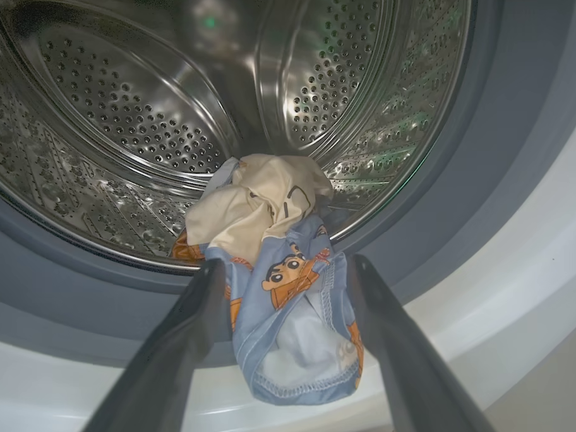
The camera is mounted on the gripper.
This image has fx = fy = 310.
camera to pixel 169,47 distance pls
[cm] Reply in plain English. Answer: In this image, the depth of pixel 169,47 is roughly 40.2 cm.
what depth is the steel drum at pixel 144,115 at
[cm] Reply in plain English. Answer: The depth of the steel drum at pixel 144,115 is 46.0 cm.
Tell me how far it is between the steel drum at pixel 144,115 and pixel 169,47. [cm] Reply in plain English. Answer: The 3D distance between the steel drum at pixel 144,115 and pixel 169,47 comes to 10.9 cm.
Pixel 539,67 and pixel 109,120: how much farther off is the second one (cm)? Reply in plain English. Answer: How much farther pixel 109,120 is than pixel 539,67 from the camera: 31.8 cm.
camera to pixel 479,364 distance pls
[cm] Reply in plain English. Answer: The camera is separated from pixel 479,364 by 26.3 cm.
In this picture, how far from the camera is pixel 151,129 (cm)? Reply in plain English. Answer: The scene depth at pixel 151,129 is 47.4 cm.
